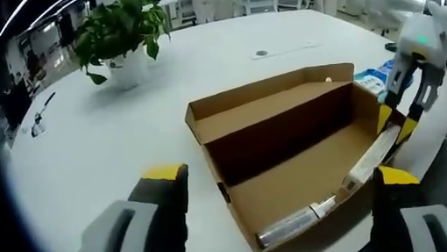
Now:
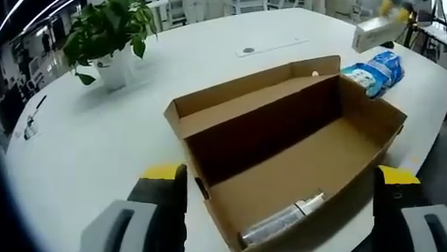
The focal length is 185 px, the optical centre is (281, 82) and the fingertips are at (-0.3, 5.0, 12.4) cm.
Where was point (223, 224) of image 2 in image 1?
[245, 226]
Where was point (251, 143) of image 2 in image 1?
[268, 147]
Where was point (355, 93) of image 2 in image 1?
[367, 100]
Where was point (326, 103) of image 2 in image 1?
[339, 109]
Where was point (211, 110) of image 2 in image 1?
[227, 113]
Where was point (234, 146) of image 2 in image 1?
[251, 150]
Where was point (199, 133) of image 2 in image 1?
[219, 138]
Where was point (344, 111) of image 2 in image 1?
[356, 117]
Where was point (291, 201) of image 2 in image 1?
[306, 203]
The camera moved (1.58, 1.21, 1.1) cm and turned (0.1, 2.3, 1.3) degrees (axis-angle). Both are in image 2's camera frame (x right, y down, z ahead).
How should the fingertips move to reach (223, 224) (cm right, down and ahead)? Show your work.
In image 1: (245, 226)
Lens distortion: too large to triangulate
Depth ≈ 12.9 cm
Right of the camera ≈ -5.4 cm
Down from the camera ≈ 13.2 cm
Offset = (right, down, depth) − fingertips = (-5.4, 13.2, 12.9) − (-0.3, 5.0, 12.4) = (-5.1, 8.2, 0.5) cm
If I closed now, would that point be between the fingertips? no
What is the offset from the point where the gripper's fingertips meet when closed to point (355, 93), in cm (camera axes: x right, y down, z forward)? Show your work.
In image 1: (367, 100)
Lens distortion: small
With the camera's turn undone = (367, 100) rotated by (-0.1, -2.3, -1.3) degrees = (359, 98)
Disparity in y = 98 − 93 = 5 px, too small to triangulate
Depth ≈ 31.8 cm
Right of the camera ≈ 13.5 cm
Down from the camera ≈ 2.0 cm
Offset = (right, down, depth) − fingertips = (13.5, 2.0, 31.8) − (-0.3, 5.0, 12.4) = (13.8, -3.0, 19.4) cm
If I closed now, would that point be between the fingertips? no
